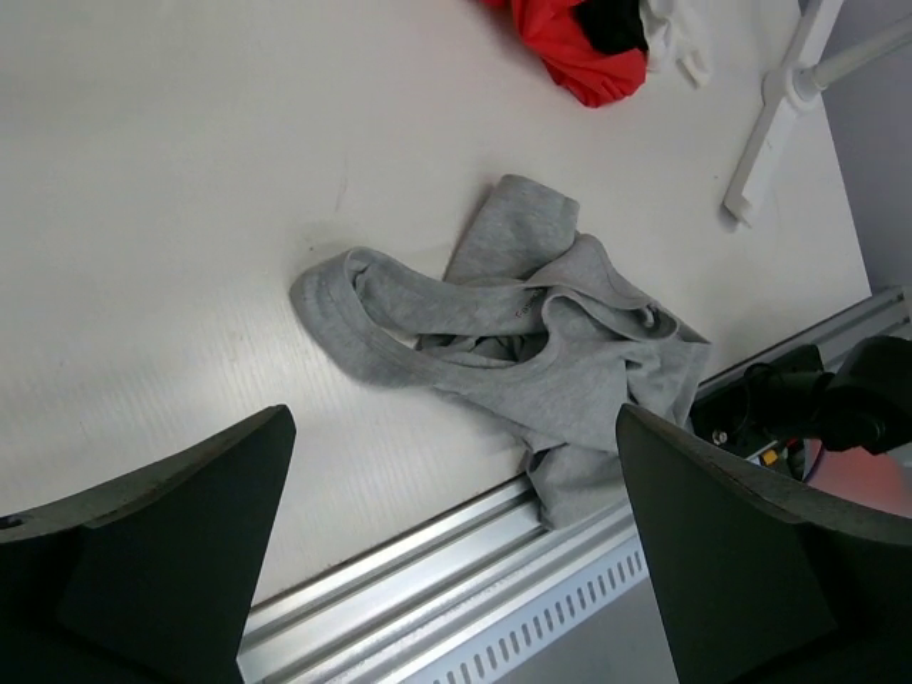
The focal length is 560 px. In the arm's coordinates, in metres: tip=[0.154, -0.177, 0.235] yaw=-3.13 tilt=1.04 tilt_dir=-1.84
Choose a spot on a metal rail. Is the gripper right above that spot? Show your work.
Metal rail: at (472, 569)
Spot straight below the gripper: (303, 405)
Error right in the image ≈ 0.123 m
Error up in the image ≈ -0.118 m
Image right, in the arm's axes = (cos(yaw), sin(yaw)) = (cos(-3.13), sin(-3.13)) = (-1.000, -0.012)
Image up, in the arm's axes = (-sin(yaw), cos(yaw)) = (0.012, -1.000)
Move = error right × image right + error up × image up = 0.123 × (-1.000, -0.012) + (-0.118) × (0.012, -1.000) = (-0.124, 0.117) m
Goal = tip + move = (0.154, -0.177) + (-0.124, 0.117) = (0.030, -0.060) m
Length of the move = √((-0.124)² + 0.117²) = 0.170 m
Lined up (within 0.02 m)? 0.170 ≥ 0.02, so no
